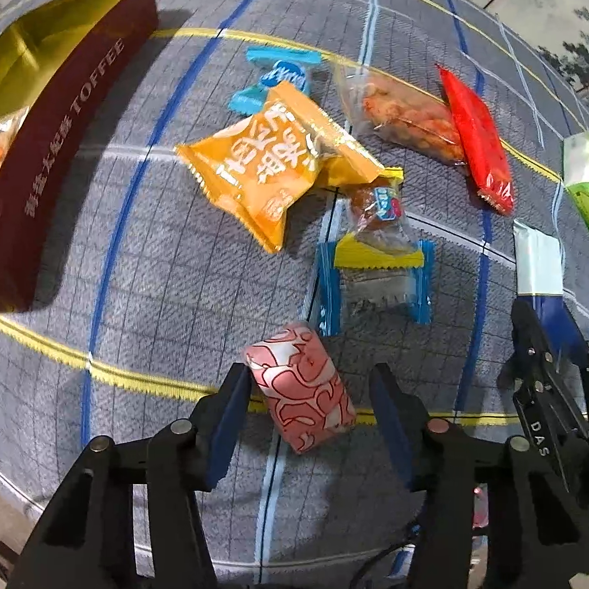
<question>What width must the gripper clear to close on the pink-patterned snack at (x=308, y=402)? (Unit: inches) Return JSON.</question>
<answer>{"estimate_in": 1.2}</answer>
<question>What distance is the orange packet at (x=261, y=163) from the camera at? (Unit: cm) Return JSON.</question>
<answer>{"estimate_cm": 10.9}</answer>
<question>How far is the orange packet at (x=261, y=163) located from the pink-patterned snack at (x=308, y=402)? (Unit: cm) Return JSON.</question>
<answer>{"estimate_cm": 9.8}</answer>
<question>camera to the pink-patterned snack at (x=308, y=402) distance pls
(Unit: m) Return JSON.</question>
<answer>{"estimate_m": 0.110}</answer>
